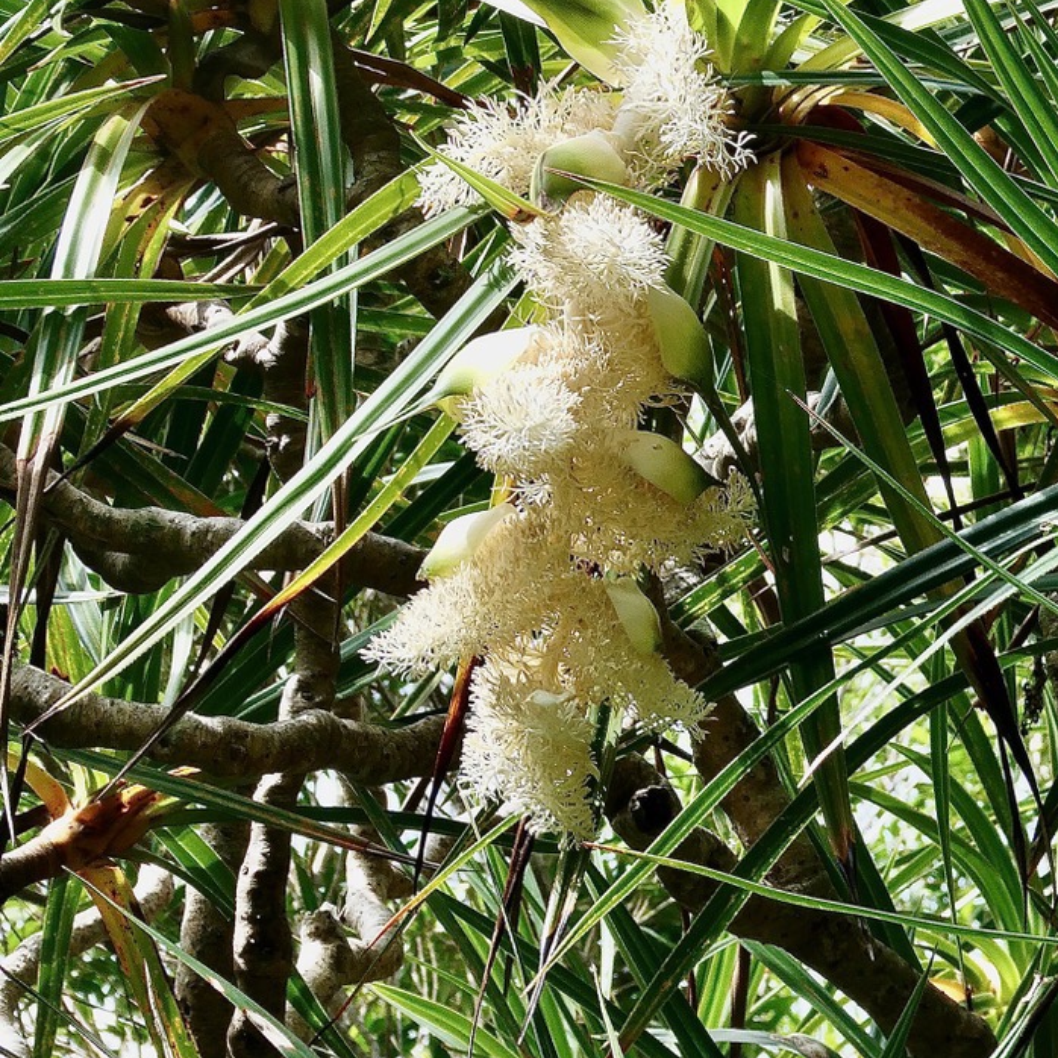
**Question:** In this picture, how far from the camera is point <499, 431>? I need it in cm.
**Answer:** 97.9 cm

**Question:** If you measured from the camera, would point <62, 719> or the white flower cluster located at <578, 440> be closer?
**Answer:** the white flower cluster located at <578, 440>

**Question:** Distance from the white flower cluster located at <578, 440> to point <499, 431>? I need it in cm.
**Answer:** 3.5 cm

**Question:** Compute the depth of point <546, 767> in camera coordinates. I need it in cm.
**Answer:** 100.8 cm

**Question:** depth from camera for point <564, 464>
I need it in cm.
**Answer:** 99.1 cm

